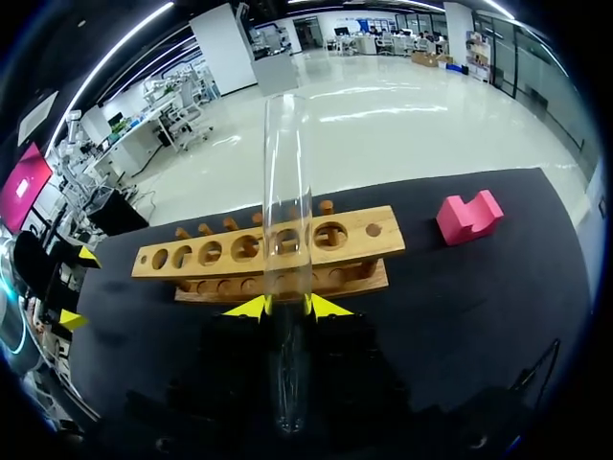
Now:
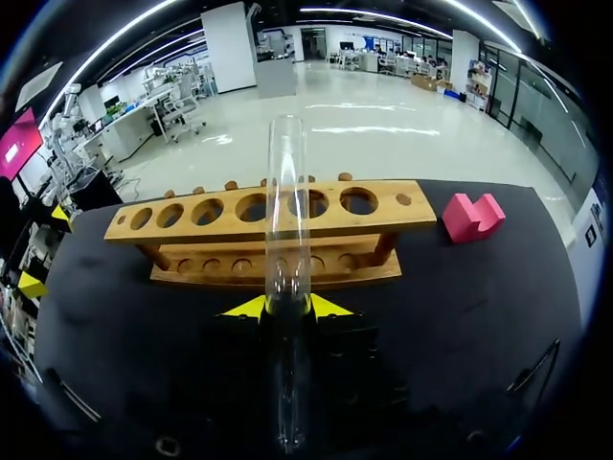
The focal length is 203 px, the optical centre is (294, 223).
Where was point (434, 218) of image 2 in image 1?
[403, 246]
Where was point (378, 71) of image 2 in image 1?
[377, 52]
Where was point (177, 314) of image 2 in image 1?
[201, 327]
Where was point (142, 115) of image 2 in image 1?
[147, 128]
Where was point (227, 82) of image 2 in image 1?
[228, 84]
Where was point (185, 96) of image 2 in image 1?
[187, 104]
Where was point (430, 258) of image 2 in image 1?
[422, 264]
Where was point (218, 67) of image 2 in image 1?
[217, 70]
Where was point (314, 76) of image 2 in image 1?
[314, 65]
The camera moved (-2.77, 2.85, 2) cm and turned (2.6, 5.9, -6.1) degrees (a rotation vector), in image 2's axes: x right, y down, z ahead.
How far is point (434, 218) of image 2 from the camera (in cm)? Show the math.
In image 1: (403, 246)
Lens distortion: too large to triangulate
Depth by eye ≈ 9.5 cm
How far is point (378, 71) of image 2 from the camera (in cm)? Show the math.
In image 1: (377, 52)
Lens distortion: too large to triangulate
Depth by eye ≈ 435.3 cm
